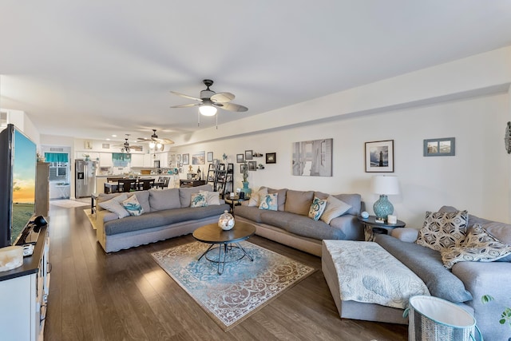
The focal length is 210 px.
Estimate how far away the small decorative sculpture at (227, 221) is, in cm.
306.6
